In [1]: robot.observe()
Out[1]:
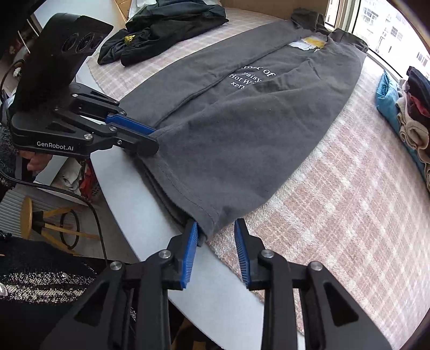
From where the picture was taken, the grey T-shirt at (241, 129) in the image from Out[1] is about 187 millimetres away.
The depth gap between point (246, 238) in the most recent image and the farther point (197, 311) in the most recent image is 42 millimetres.
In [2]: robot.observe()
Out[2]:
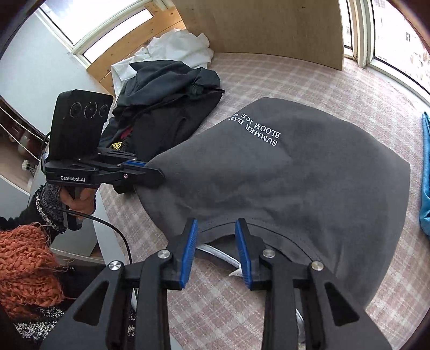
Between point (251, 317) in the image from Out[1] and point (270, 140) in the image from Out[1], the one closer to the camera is point (251, 317) in the image from Out[1].
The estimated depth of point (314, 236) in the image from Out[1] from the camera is 149 millimetres.
